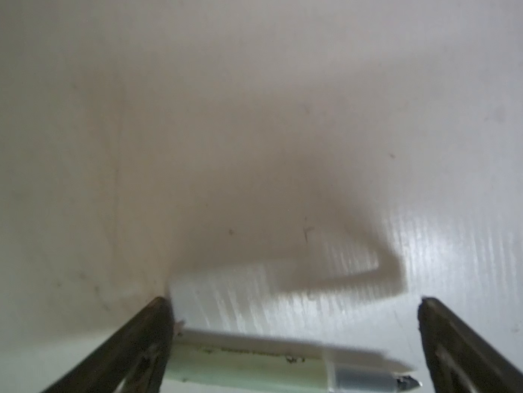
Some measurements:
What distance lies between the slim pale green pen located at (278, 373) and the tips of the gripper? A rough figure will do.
about 3 centimetres
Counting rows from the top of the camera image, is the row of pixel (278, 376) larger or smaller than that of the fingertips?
larger
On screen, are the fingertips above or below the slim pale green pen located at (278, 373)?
above
